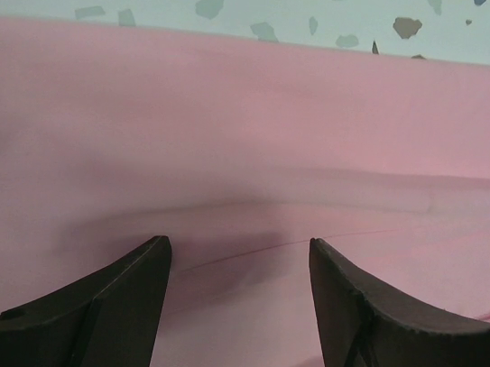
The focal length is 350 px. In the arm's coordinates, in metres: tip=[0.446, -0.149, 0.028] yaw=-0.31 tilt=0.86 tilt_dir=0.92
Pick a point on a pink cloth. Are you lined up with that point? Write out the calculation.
Pink cloth: pixel (111, 137)
Where the gripper would land, going straight down: (227, 238)
Gap right in the picture ≈ -0.050 m
Gap up in the picture ≈ 0.044 m
Picture right, in the arm's axes = (cos(yaw), sin(yaw)) = (cos(-0.31), sin(-0.31)) = (0.952, -0.305)
Picture up, in the arm's axes = (-sin(yaw), cos(yaw)) = (0.305, 0.952)
Move = gap right × picture right + gap up × picture up = -0.050 × (0.952, -0.305) + 0.044 × (0.305, 0.952) = (-0.034, 0.057) m
Goal = tip + move = (0.446, -0.149) + (-0.034, 0.057) = (0.412, -0.092) m
Distance to move = √((-0.034)² + 0.057²) = 0.066 m
Lined up (within 0.02 m)? 0.066 ≥ 0.02, so no
